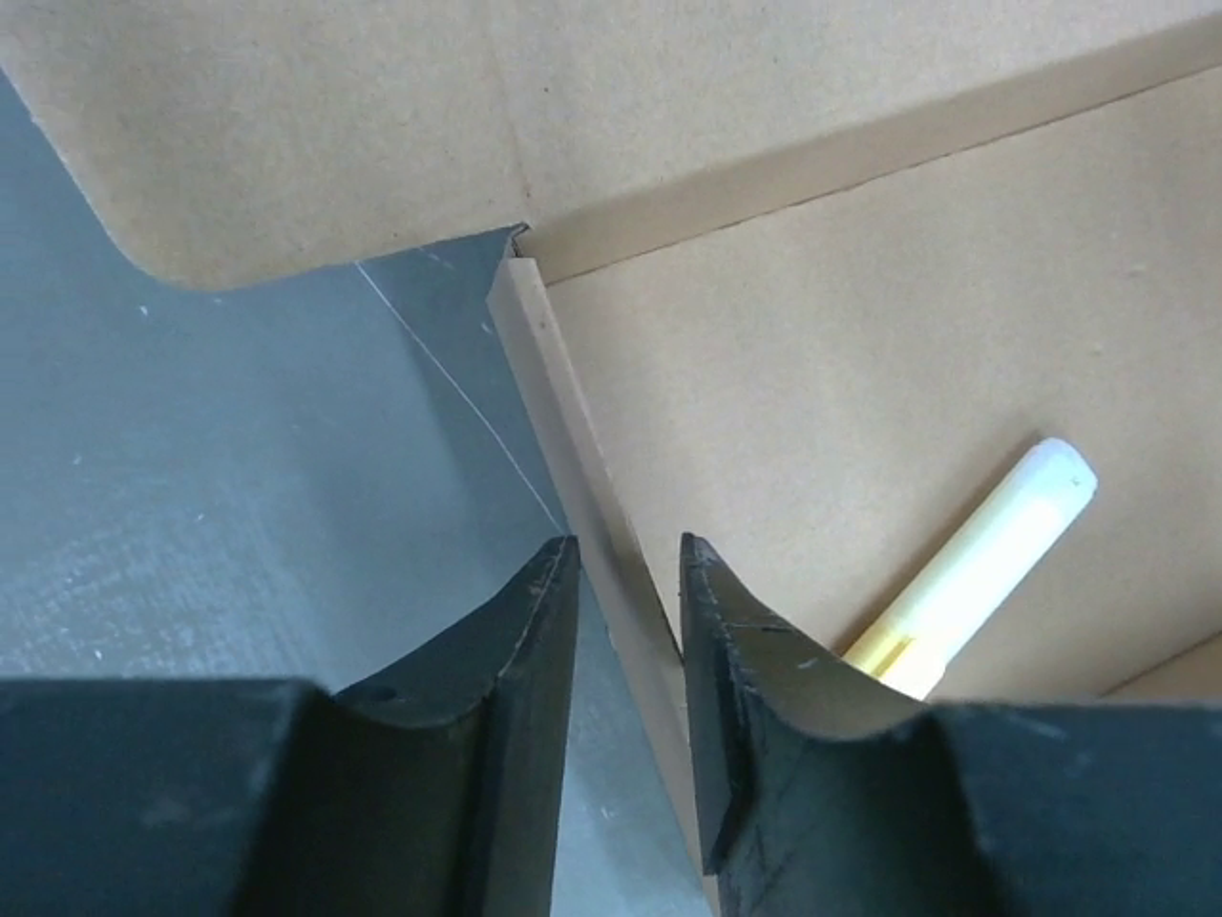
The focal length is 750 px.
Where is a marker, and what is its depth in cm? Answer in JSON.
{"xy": [909, 648], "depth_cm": 21.5}
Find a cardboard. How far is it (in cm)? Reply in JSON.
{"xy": [243, 142], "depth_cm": 10.2}
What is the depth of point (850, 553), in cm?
21.6
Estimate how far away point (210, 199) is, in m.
0.104
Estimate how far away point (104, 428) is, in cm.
16.9
